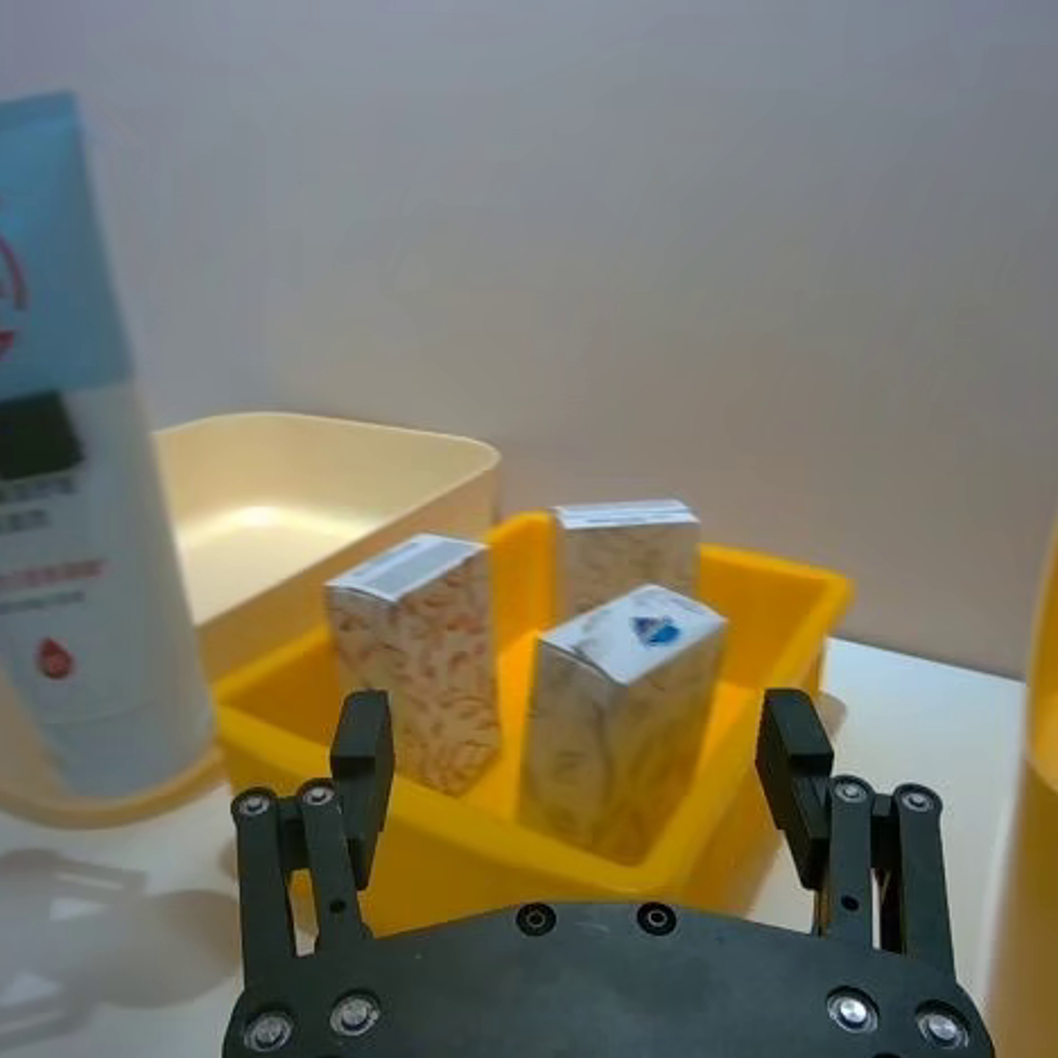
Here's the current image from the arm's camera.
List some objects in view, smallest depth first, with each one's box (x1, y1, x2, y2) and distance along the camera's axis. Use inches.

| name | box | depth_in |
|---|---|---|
| yellow plastic bin | [217, 513, 852, 931] | 9.9 |
| small patterned box | [520, 586, 726, 864] | 10.5 |
| small patterned box | [326, 534, 500, 794] | 12.7 |
| small patterned box | [554, 500, 699, 619] | 15.2 |

